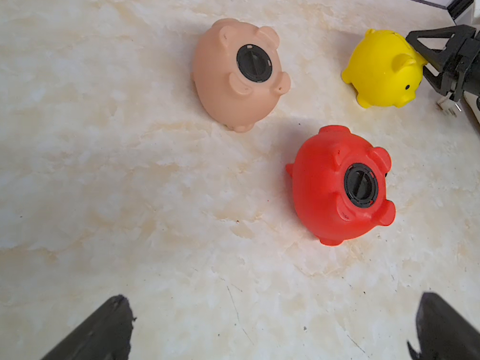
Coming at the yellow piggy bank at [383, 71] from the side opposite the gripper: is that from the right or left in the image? right
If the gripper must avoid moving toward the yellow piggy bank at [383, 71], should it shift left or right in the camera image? left
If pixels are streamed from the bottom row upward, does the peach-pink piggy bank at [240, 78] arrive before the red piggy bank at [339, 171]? no
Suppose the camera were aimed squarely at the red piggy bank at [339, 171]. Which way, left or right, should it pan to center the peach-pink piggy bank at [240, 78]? left
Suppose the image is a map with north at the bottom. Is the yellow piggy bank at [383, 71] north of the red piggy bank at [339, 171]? no
